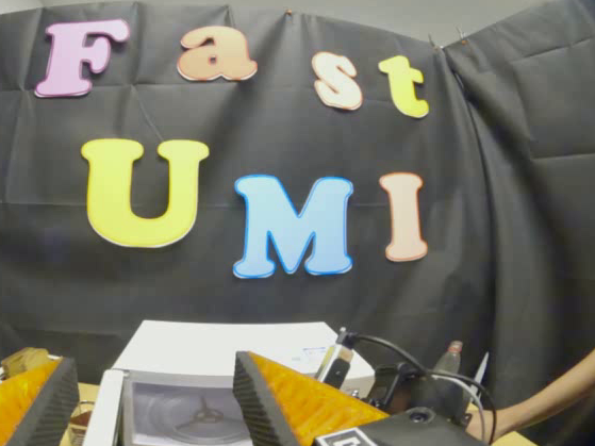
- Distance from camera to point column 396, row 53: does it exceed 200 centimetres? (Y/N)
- N.
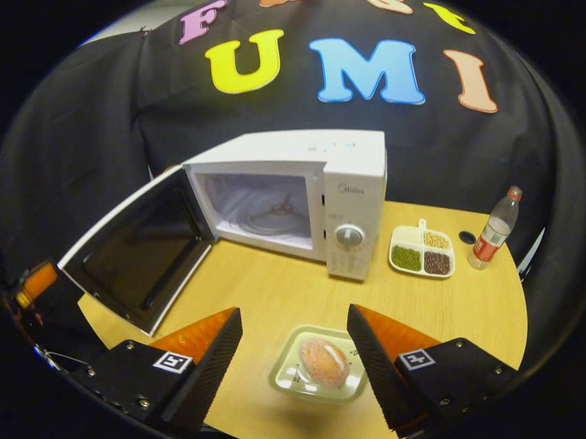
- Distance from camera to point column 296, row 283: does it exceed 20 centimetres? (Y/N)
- Y.
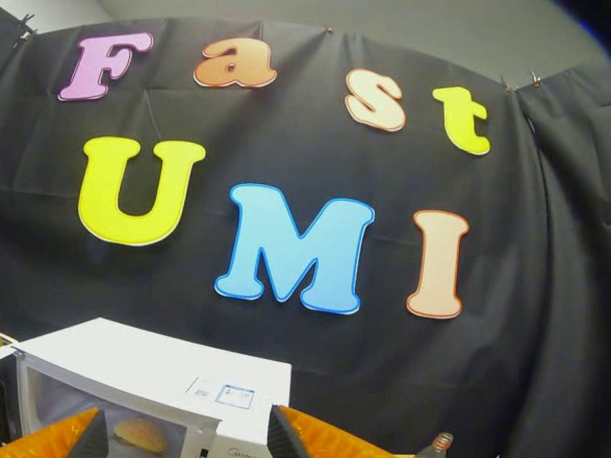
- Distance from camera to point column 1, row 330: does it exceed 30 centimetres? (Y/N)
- Y.
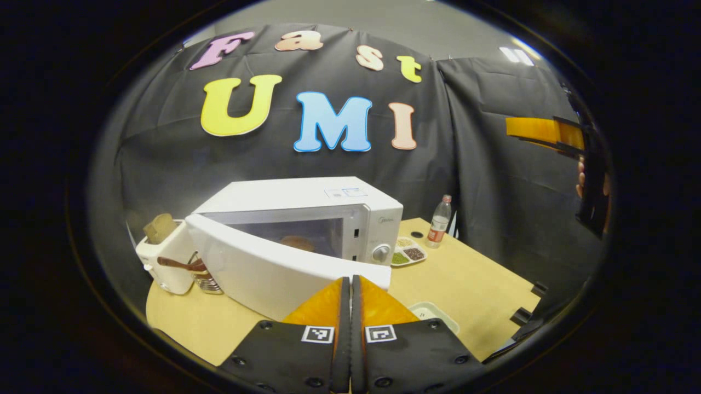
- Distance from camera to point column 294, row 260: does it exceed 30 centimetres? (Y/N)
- N.
